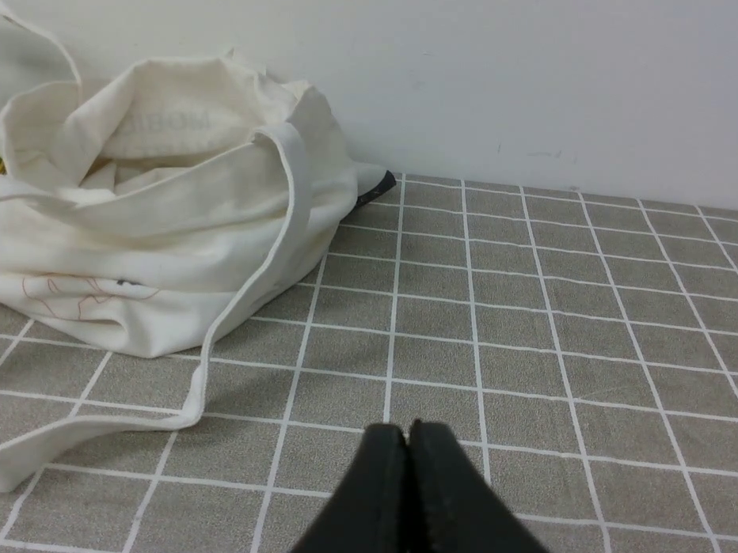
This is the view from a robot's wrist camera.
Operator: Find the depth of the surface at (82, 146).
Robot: Roughly 46.9 centimetres from the viewpoint.
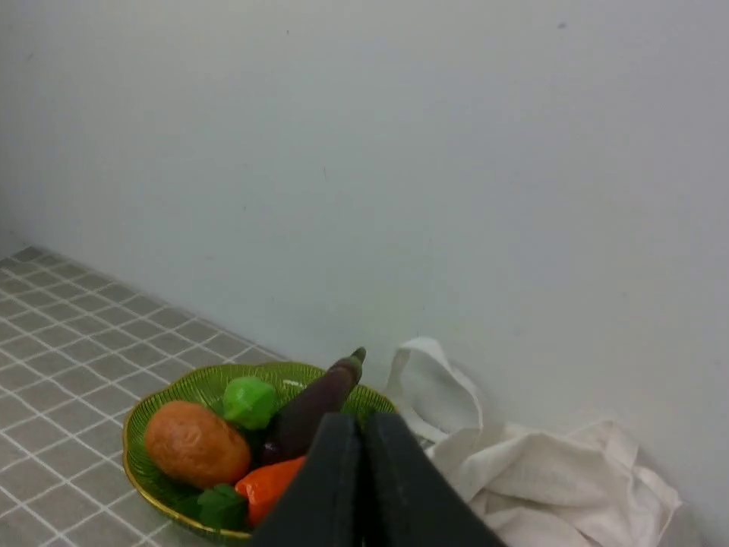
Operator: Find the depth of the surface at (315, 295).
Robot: Roughly 73.6 centimetres from the viewpoint.
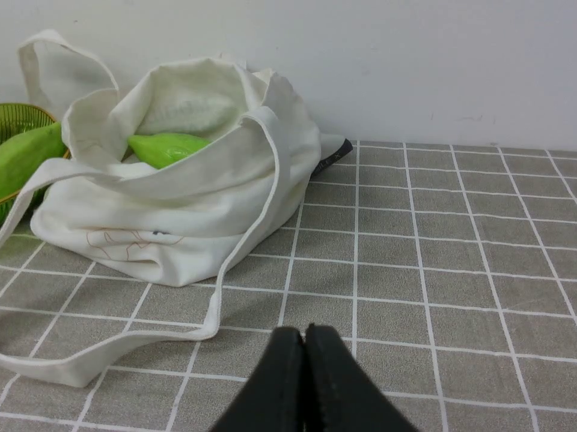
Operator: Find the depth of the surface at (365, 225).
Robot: Roughly 45.9 centimetres from the viewpoint.
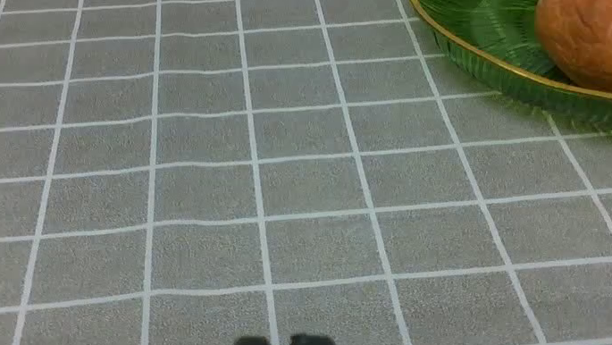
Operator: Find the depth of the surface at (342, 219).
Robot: Roughly 33.8 centimetres from the viewpoint.
